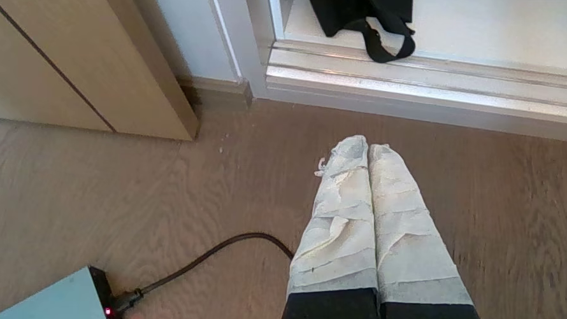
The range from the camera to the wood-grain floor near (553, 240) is 68.8 centimeters.
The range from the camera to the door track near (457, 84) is 76.7 centimeters.
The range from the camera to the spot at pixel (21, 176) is 85.2 centimeters.
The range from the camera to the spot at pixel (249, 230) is 75.4 centimeters.
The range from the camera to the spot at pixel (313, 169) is 79.2 centimeters.
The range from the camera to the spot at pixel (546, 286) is 65.5 centimeters.
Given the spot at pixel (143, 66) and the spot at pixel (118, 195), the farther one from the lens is the spot at pixel (118, 195).
